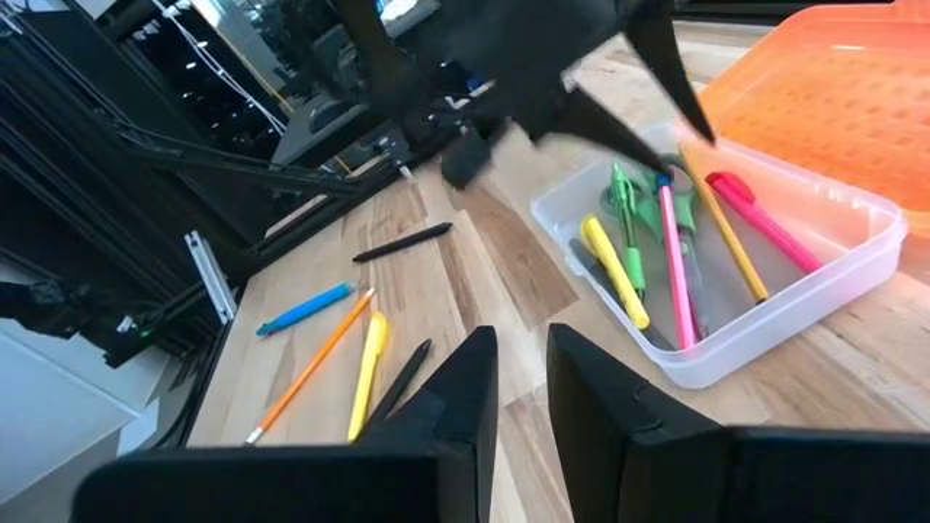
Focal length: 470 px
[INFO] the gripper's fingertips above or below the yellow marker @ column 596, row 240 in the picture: below
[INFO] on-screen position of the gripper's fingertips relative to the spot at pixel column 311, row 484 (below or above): above
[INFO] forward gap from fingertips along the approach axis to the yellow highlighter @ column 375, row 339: 27.0 centimetres
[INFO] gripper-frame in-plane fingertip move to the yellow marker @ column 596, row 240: right 7.9 centimetres; down 5.0 centimetres
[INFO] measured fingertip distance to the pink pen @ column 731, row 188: 26.7 centimetres
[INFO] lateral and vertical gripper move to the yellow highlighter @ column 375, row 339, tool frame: left 9.8 centimetres; down 15.4 centimetres
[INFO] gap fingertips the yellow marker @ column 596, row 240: 25.0 centimetres
